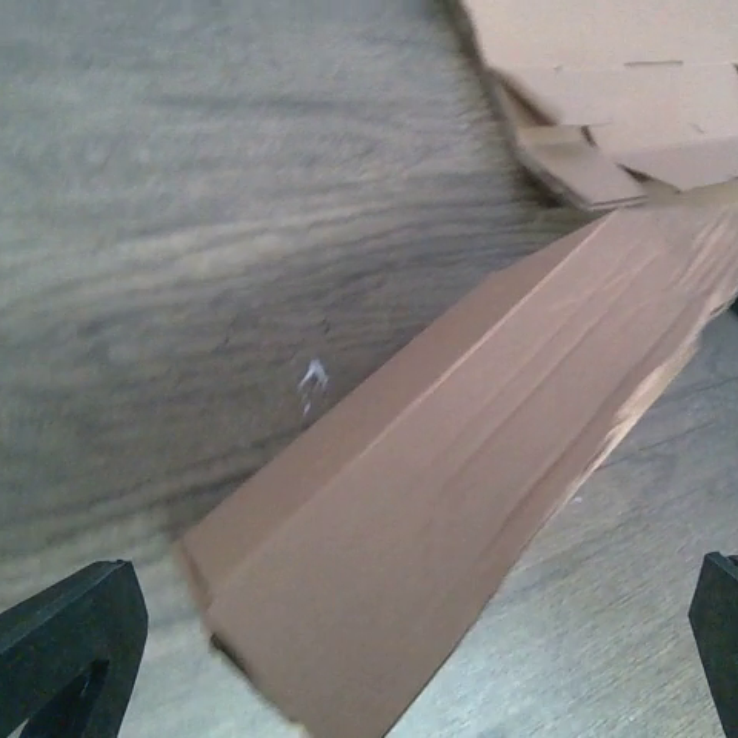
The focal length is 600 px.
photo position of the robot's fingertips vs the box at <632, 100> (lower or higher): lower
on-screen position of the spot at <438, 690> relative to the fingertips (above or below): below
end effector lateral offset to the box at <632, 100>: right: 0.14 m
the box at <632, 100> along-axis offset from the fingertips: 0.37 m
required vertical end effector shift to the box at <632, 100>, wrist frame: up: 0.07 m
